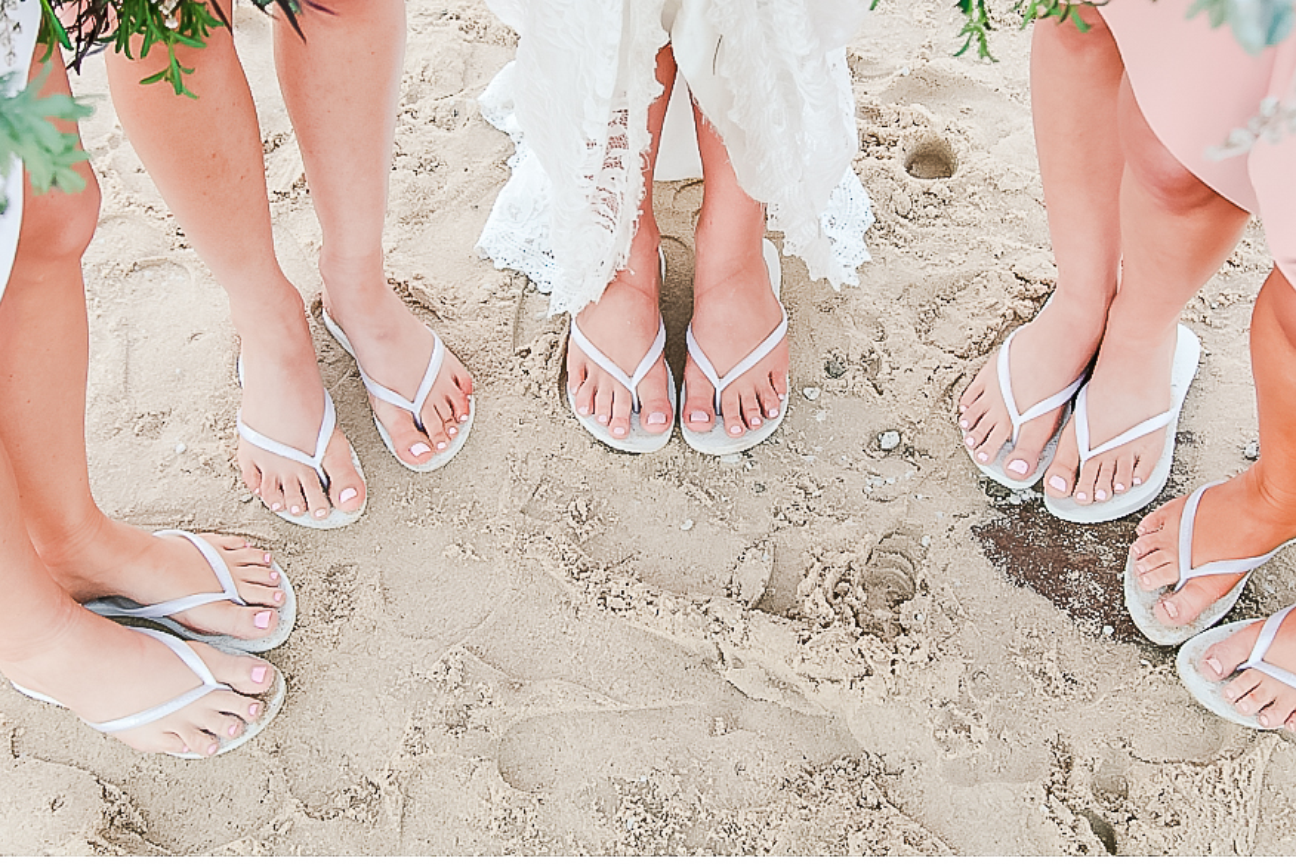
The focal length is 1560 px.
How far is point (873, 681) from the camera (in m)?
1.328
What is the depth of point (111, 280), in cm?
160.5
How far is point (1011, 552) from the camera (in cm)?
140.8
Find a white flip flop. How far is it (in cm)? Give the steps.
Pixel: (185, 697)
Edges: (3, 679), (284, 697)
Size in the image = sqrt((284 - 3)^2 + (697 - 679)^2) = 282 px
True size ≈ 23.5 cm
Distance from the camera = focal length * true size / size in the image = 1560 * 23.5 / 282 = 130.0 cm
